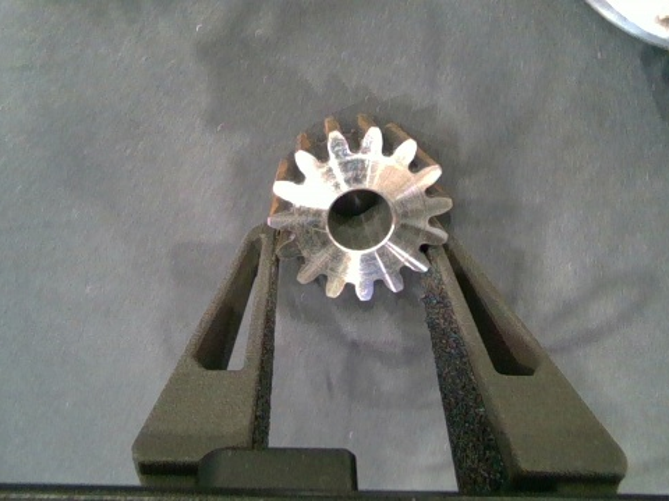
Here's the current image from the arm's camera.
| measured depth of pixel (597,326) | 158 mm |
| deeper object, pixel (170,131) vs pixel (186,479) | pixel (170,131) |
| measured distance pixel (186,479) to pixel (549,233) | 124 mm |
